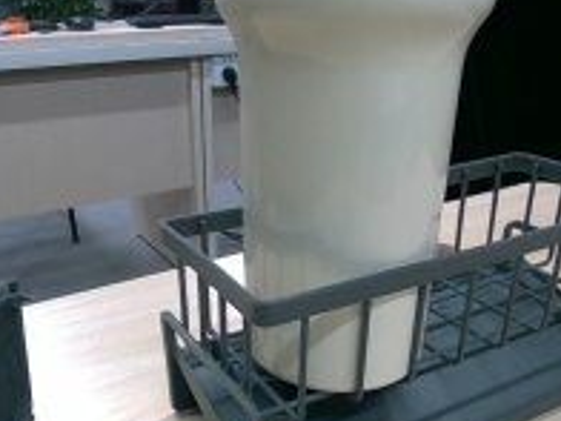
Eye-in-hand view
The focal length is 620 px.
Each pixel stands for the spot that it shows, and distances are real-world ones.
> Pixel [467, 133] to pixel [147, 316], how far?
approx. 136.2 cm
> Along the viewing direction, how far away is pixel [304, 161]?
approx. 21.3 cm
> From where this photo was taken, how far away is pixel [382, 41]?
approx. 19.6 cm
